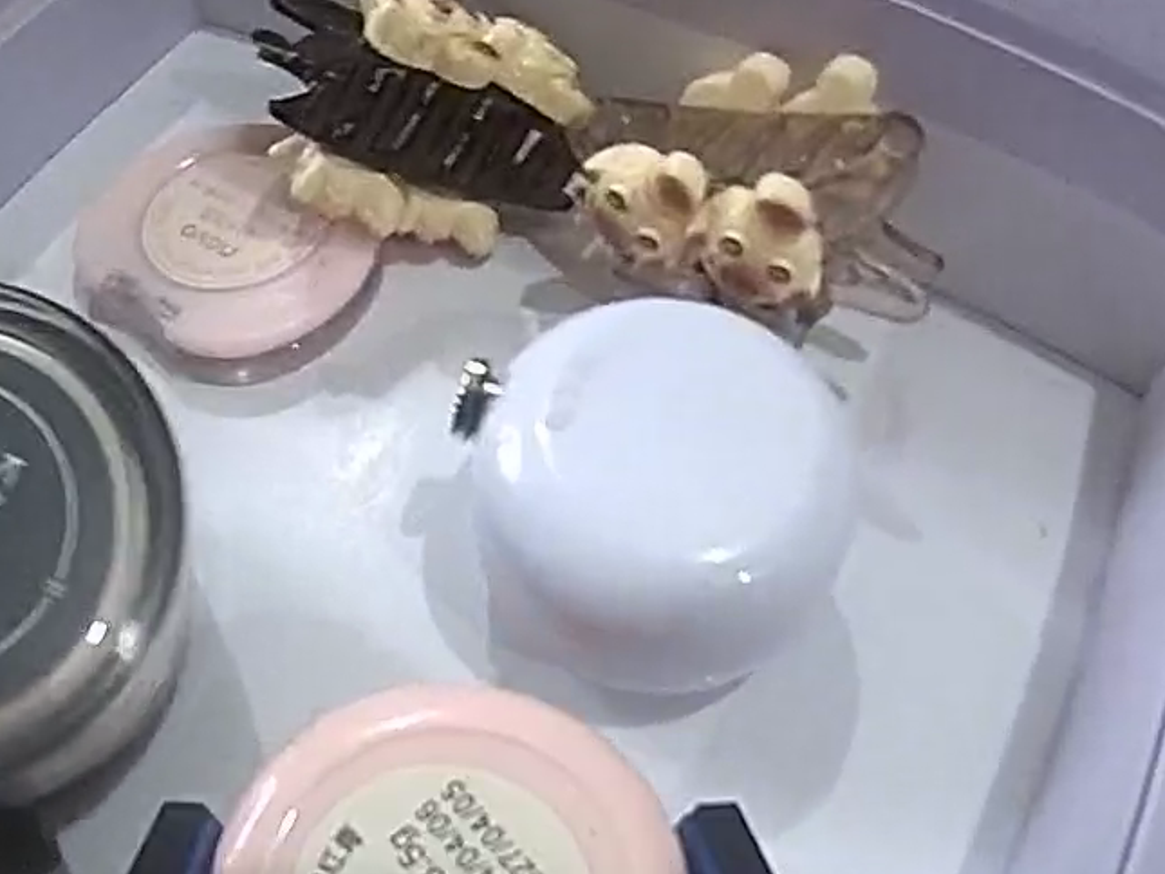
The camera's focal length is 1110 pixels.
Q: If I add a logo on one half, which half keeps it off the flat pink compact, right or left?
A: Right
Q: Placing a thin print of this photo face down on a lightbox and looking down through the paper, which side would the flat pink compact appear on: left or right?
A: Right
